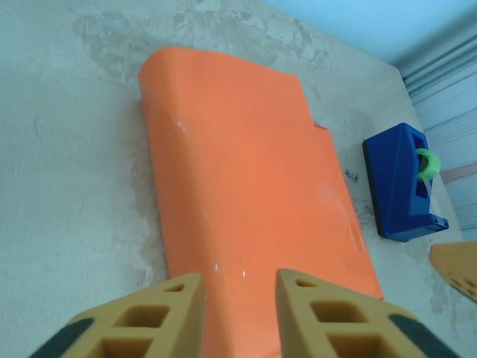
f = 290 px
Q1. Can you tell how far the blue tape dispenser at (402, 183) is from the camera, in cm? Reply in plain English.
A1. The blue tape dispenser at (402, 183) is at a depth of 38.2 cm.

Q2. Estimate the physical length of the blue tape dispenser at (402, 183) from the picture. In cm, please. Reply in plain English.
A2. At its longest, the blue tape dispenser at (402, 183) measures roughly 15.5 cm.

